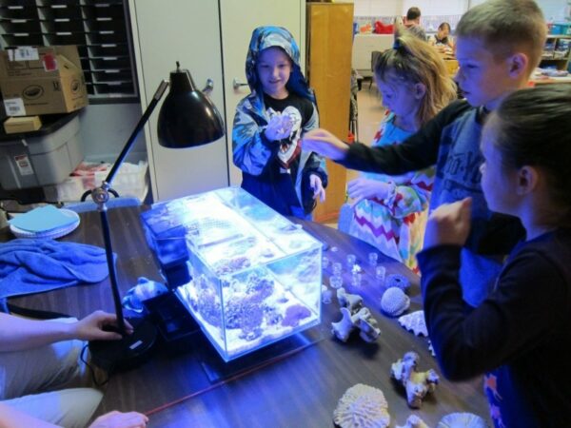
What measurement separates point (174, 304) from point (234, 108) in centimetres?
197

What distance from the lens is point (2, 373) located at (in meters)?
1.08

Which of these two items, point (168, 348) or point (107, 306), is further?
point (107, 306)

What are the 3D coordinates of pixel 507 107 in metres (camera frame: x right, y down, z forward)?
(0.33, -0.16, 0.64)

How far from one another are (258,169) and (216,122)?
759mm

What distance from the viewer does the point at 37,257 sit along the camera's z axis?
4.59 ft

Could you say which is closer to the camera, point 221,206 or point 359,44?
point 221,206

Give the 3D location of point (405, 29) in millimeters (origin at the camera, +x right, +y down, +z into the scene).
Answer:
(467, -718, 1657)

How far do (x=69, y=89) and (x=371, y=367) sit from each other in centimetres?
245

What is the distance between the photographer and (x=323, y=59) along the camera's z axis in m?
2.98

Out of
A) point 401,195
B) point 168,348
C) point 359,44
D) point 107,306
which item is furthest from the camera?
point 359,44

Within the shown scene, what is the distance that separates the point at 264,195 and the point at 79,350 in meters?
0.94

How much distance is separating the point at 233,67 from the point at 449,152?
194cm

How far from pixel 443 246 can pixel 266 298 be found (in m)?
0.47

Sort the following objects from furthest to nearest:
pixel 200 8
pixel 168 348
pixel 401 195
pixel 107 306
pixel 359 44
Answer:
1. pixel 359 44
2. pixel 200 8
3. pixel 401 195
4. pixel 107 306
5. pixel 168 348

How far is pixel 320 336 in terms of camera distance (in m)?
1.07

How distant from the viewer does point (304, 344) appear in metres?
1.05

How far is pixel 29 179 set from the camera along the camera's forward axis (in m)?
2.45

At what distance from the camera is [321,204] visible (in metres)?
3.37

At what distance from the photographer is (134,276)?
1368mm

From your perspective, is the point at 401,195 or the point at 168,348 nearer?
the point at 168,348

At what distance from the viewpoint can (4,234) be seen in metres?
1.68

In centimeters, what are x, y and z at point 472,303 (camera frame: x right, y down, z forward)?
(52, 25, 119)
